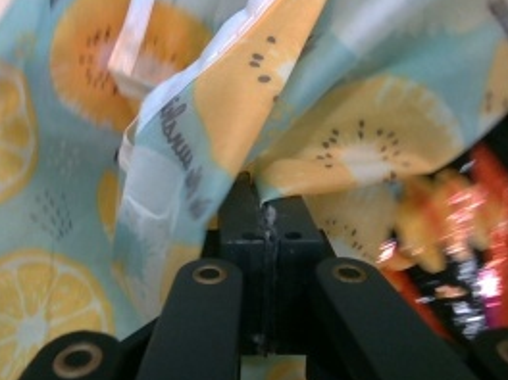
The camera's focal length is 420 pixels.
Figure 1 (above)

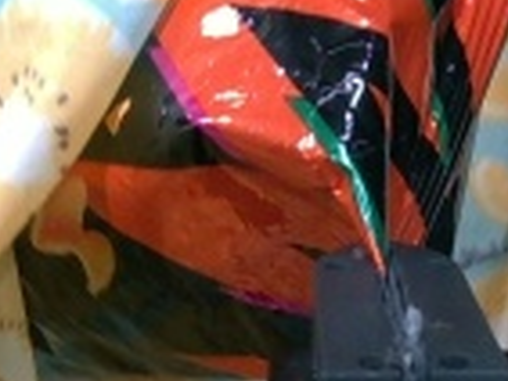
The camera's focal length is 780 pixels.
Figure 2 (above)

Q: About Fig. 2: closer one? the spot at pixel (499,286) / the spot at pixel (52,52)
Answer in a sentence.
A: Measured from the camera, the closer of the spot at pixel (499,286) and the spot at pixel (52,52) is the spot at pixel (52,52).
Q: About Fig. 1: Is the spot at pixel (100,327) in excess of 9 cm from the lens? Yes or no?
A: Yes
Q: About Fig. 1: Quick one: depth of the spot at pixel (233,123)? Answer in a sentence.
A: The spot at pixel (233,123) lies at roughly 9.3 cm from the camera.
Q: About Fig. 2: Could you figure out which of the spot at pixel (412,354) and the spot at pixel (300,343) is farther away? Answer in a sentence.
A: Looking at the spot at pixel (412,354) and the spot at pixel (300,343), the one further back is the spot at pixel (300,343).
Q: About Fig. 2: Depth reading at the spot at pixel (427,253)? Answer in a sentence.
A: The distance between the lens and the spot at pixel (427,253) is 11.8 cm.
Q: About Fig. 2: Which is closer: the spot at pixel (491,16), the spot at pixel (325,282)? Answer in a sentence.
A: Of the spot at pixel (325,282) and the spot at pixel (491,16), the one nearer the lens is the spot at pixel (325,282).
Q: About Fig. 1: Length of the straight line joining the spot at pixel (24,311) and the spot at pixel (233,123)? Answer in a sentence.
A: A string stretched from the spot at pixel (24,311) to the spot at pixel (233,123) would measure 10.8 cm.
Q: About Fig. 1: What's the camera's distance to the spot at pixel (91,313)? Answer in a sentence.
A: The spot at pixel (91,313) sits 14.7 cm from the camera.
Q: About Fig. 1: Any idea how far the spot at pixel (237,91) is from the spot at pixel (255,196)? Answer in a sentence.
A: The spot at pixel (255,196) lies at a distance from the spot at pixel (237,91) of about 2.7 cm.
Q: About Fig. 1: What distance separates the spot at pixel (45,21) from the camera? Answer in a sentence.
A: The distance between the lens and the spot at pixel (45,21) is 15.5 cm.
